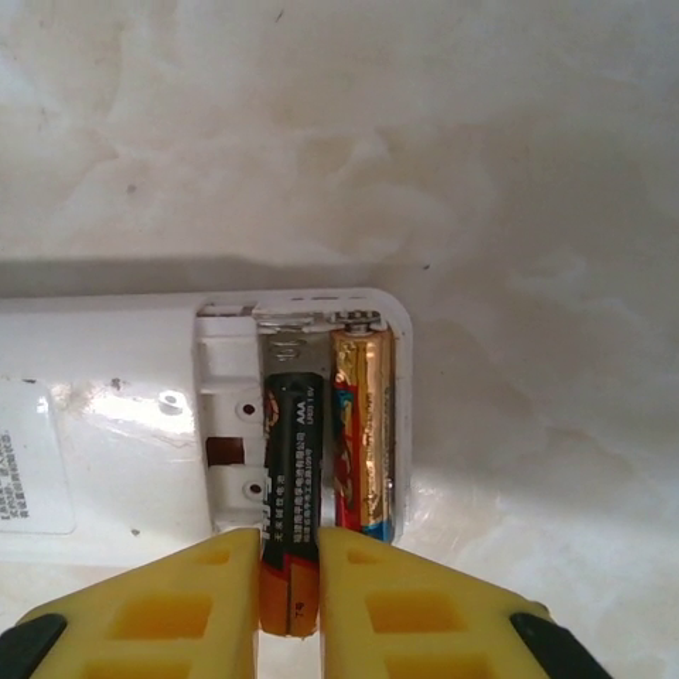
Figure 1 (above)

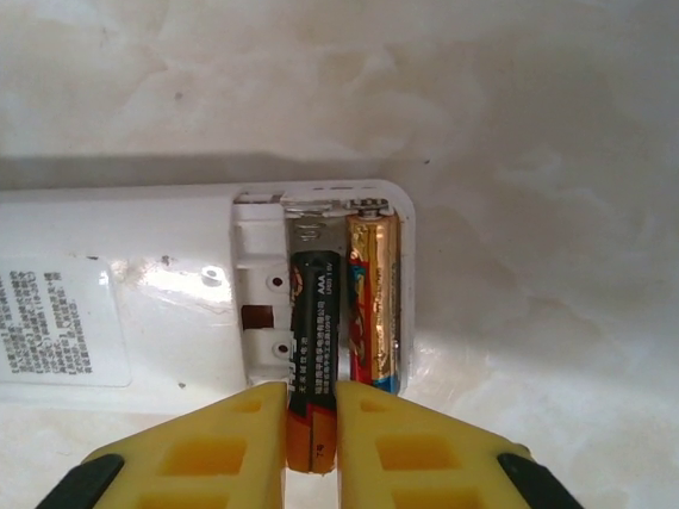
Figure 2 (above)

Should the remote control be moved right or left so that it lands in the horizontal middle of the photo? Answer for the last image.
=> right
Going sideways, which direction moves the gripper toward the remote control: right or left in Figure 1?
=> left
